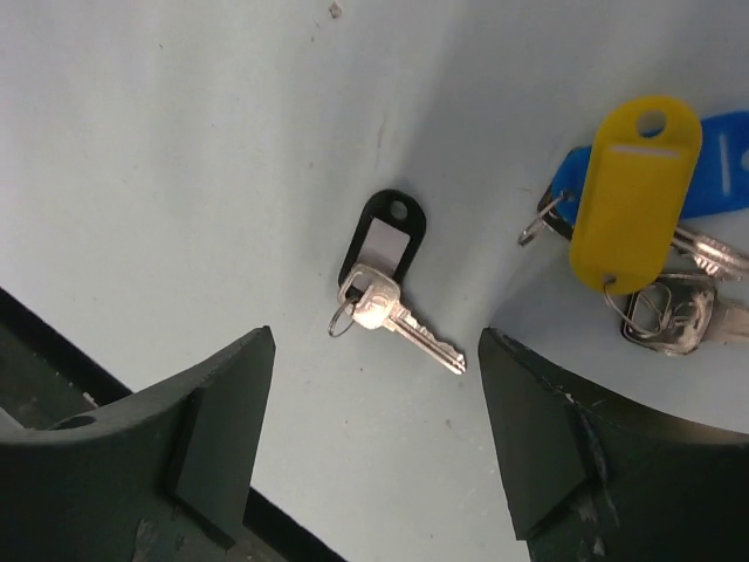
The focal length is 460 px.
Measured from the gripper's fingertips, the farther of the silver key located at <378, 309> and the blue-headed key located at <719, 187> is the blue-headed key.
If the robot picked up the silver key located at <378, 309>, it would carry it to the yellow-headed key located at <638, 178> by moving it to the right in the frame.
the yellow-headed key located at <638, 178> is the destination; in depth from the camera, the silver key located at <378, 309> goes closer
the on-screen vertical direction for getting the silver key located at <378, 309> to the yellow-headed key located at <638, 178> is up
